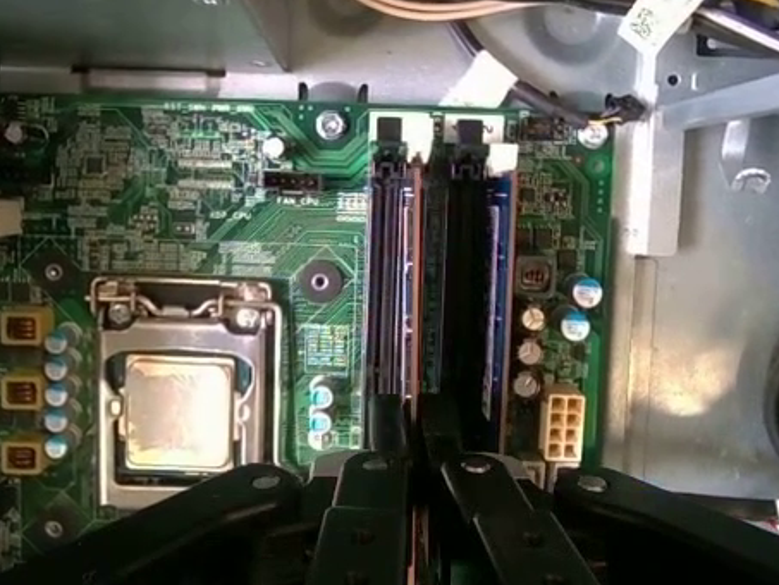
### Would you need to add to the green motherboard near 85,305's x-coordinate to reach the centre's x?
yes

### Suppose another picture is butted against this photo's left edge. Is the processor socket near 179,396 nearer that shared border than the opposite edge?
yes

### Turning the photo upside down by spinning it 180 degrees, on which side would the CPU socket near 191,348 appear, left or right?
right

